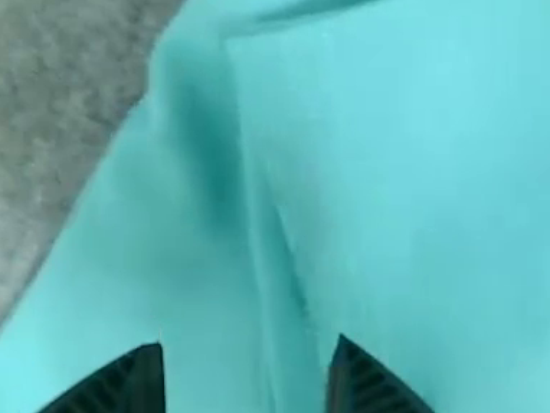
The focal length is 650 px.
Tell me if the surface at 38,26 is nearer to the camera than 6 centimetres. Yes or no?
No
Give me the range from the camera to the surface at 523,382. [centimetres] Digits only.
14.3
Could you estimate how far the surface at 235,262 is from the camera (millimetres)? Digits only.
152
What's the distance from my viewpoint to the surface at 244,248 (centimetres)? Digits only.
15.2
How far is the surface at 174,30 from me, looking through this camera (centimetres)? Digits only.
13.7
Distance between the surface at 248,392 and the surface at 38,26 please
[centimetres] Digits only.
10.3
